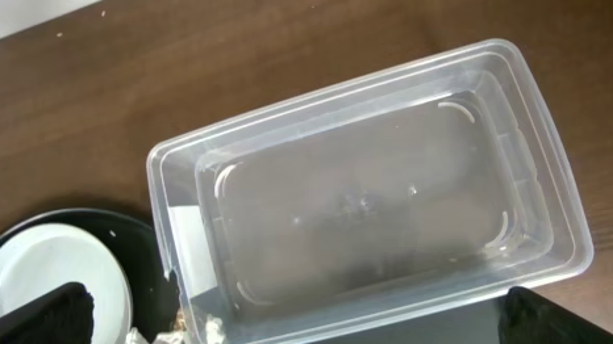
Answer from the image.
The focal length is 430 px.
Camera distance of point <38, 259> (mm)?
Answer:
472 millimetres
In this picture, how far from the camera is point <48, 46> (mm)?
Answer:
505 millimetres
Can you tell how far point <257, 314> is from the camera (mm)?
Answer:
432 millimetres
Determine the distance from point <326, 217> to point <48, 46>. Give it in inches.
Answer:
15.7 inches
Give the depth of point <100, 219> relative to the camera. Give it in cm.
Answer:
45.9 centimetres
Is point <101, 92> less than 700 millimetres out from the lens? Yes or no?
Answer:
yes
